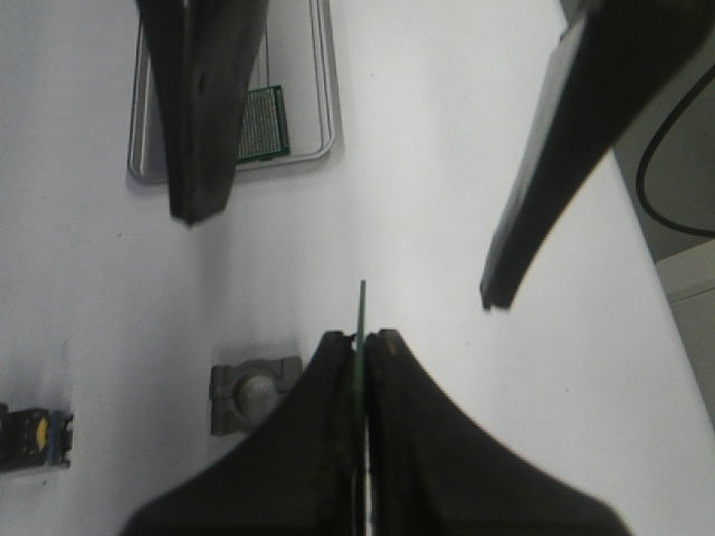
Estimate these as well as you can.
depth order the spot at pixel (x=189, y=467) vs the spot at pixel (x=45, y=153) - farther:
spot at pixel (x=45, y=153)
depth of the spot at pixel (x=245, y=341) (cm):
34
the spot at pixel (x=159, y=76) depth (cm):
12
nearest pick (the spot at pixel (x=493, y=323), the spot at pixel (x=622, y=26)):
spot at pixel (x=622, y=26)
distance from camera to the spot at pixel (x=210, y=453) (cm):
31
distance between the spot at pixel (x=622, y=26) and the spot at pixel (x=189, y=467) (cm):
30
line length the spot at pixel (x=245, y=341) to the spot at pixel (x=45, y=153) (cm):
22
